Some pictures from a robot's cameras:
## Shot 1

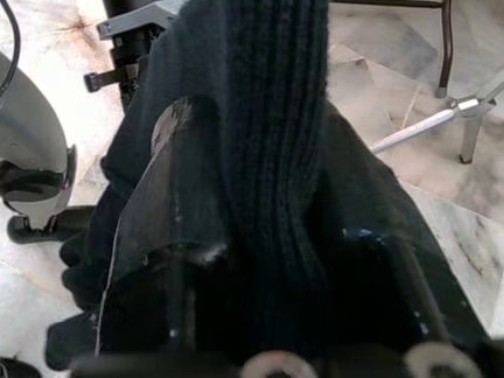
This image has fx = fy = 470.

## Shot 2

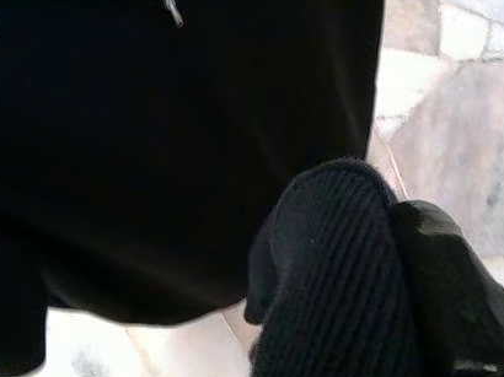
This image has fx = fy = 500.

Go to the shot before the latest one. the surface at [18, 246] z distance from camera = 849 millimeters
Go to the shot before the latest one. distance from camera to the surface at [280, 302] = 66 millimeters
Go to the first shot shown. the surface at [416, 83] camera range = 1224 millimeters
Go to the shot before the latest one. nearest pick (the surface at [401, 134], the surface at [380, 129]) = the surface at [401, 134]
